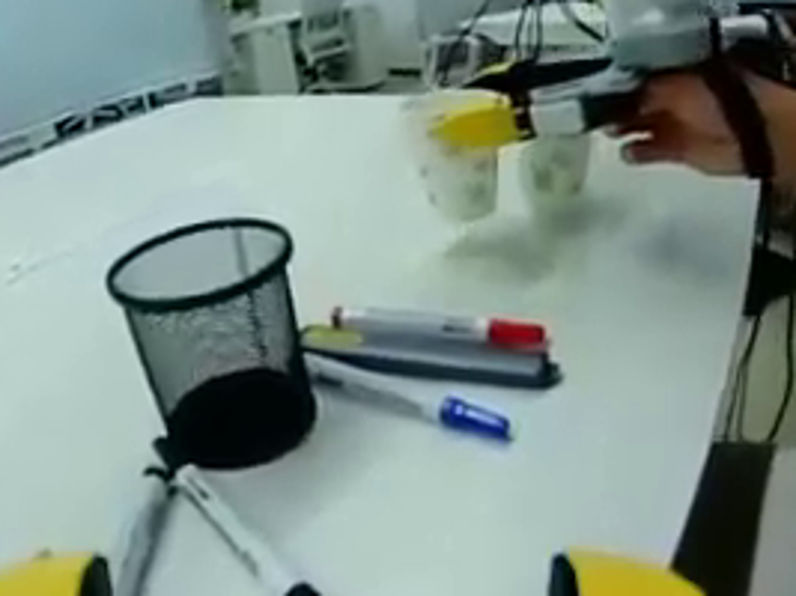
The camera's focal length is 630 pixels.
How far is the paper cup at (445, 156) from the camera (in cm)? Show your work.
Actual span ~ 5.8 cm
Edge pixels: (411, 158), (495, 154)
Span in the image = sqrt((495 - 411)**2 + (158 - 154)**2) = 84 px
Depth = focal length * actual span / span in the image = 630 * 5.8 / 84 = 43.5 cm
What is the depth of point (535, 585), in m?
0.205
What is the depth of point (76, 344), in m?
0.428
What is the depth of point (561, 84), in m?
0.364
